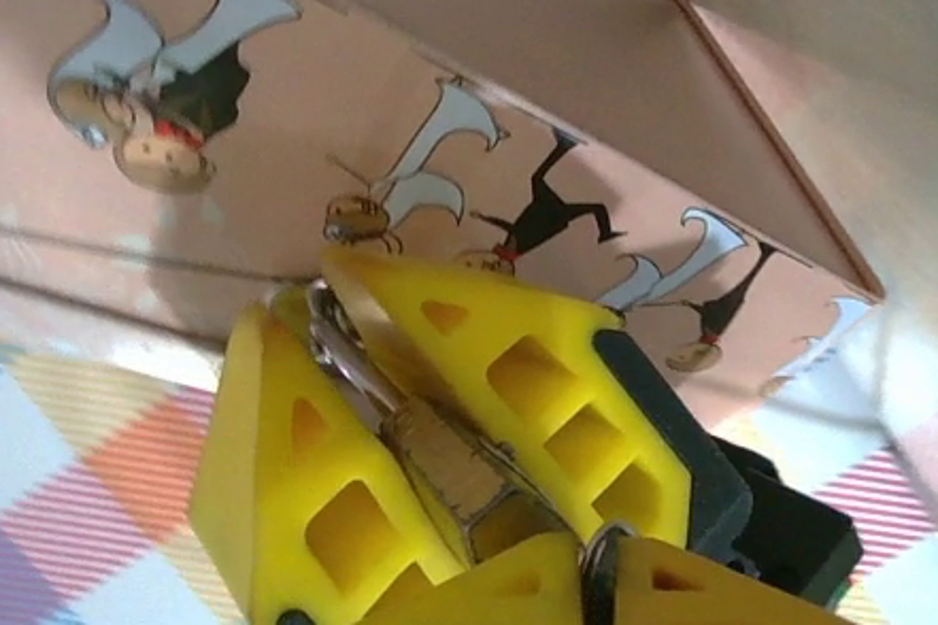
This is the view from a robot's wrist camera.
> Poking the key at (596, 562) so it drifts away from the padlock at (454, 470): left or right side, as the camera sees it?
left
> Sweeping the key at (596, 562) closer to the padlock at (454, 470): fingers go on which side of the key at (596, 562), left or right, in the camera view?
right
